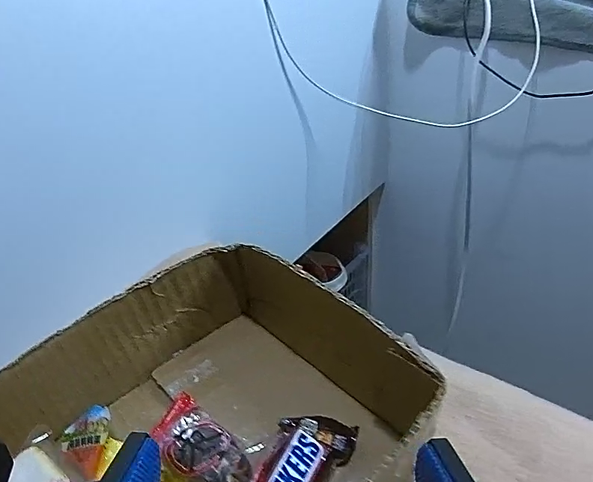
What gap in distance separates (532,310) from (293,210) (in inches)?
16.03

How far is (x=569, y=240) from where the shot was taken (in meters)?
0.560

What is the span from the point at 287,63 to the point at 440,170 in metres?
0.303

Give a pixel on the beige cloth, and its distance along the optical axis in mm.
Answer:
[543, 474], 196 mm

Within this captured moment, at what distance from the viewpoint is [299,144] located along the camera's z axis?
1.673 ft

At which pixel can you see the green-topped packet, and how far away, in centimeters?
(87, 440), 21.2 centimeters

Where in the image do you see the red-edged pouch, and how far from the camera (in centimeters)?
[199, 451], 19.1 centimeters

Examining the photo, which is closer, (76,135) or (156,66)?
(76,135)

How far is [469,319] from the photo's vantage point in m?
0.735

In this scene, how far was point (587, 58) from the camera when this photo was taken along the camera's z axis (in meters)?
0.436

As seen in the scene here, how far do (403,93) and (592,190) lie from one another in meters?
0.288

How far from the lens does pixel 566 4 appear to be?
42.1 cm

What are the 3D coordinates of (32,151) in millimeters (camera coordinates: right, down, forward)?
(-171, -66, 266)

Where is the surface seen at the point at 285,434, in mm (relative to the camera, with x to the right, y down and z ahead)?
(-5, 92, 208)

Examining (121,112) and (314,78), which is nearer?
(121,112)

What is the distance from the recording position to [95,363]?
0.802ft

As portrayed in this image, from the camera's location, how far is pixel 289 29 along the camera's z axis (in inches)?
17.15

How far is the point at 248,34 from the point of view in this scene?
1.296 feet

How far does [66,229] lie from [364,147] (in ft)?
1.414

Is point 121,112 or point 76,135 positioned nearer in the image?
point 76,135
